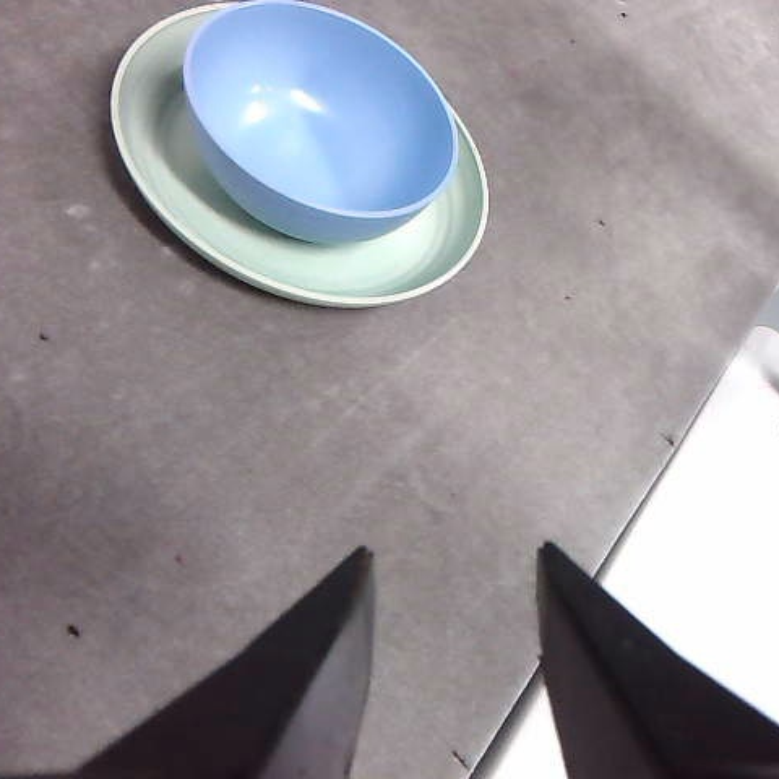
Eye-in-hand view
In this wrist-cam shot, is the bowl at (320, 119) on the left or the right side of the fingers?
=> left
In this wrist-cam shot, is the plate at (416, 262) on the left or the right side of the fingers?
=> left
What depth does the camera see the bowl at (320, 119) at? I need it in cm. Number only.
=> 42.2
